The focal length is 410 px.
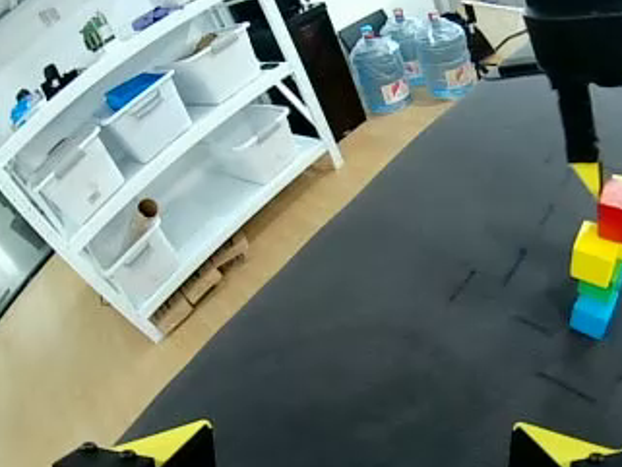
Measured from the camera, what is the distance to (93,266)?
1.28 m

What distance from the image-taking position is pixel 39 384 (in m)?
1.63

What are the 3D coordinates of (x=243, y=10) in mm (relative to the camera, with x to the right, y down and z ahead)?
(-318, -980, 1587)

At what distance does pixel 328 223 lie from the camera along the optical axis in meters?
0.47

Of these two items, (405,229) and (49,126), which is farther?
(49,126)

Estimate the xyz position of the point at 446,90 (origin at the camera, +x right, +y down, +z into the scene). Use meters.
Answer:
(0.640, -0.717, 1.835)

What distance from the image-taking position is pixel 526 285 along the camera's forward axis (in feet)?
1.04

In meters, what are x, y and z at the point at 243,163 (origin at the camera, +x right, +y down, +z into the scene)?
(-0.277, -0.285, 1.632)

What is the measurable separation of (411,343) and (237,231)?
1.43 metres

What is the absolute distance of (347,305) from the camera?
37.8cm

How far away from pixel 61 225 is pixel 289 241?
86.8 centimetres

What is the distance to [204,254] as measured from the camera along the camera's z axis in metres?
1.54

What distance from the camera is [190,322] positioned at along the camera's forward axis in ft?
4.92

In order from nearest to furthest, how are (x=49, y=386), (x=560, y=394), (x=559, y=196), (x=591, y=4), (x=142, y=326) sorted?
(x=591, y=4) → (x=560, y=394) → (x=559, y=196) → (x=142, y=326) → (x=49, y=386)

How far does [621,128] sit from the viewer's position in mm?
407

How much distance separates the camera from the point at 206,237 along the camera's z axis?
156.7cm

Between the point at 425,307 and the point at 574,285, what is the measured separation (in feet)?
0.45

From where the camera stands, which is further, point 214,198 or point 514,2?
point 514,2

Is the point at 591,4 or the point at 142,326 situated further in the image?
the point at 142,326

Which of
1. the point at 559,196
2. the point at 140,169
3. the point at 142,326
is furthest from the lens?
the point at 142,326

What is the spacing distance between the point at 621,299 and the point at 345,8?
2158 mm

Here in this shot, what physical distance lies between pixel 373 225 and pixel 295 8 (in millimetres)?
1631

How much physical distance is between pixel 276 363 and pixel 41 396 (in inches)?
74.48
